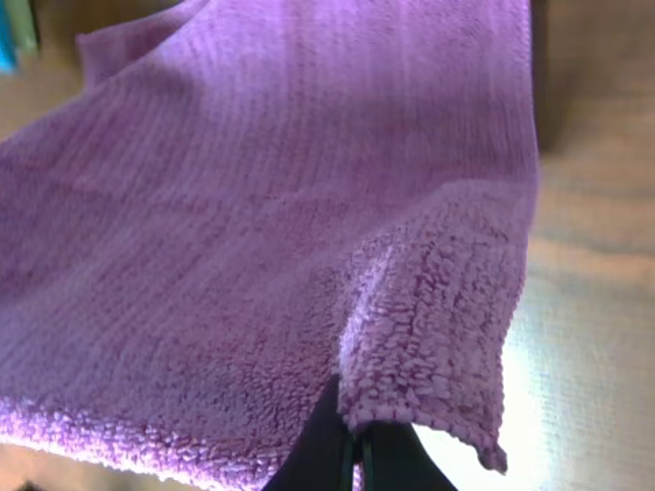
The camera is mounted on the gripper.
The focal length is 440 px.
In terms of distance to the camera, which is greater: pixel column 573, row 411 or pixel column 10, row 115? pixel column 10, row 115
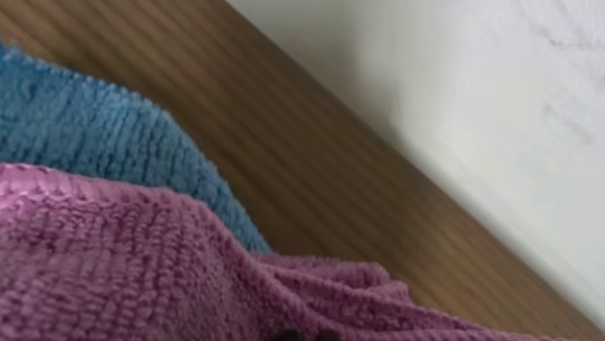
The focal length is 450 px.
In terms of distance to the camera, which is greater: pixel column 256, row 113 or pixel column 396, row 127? pixel column 396, row 127
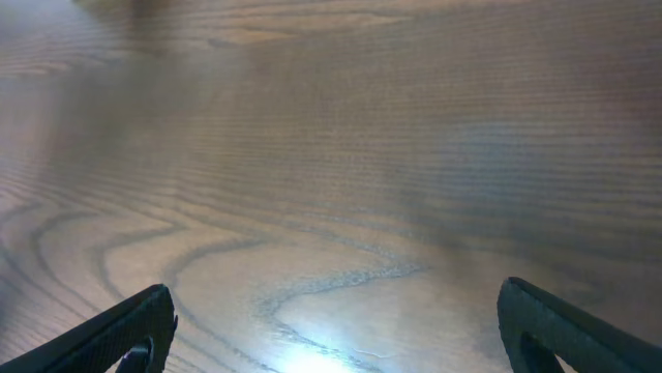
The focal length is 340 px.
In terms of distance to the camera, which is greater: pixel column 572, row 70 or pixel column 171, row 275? pixel column 171, row 275
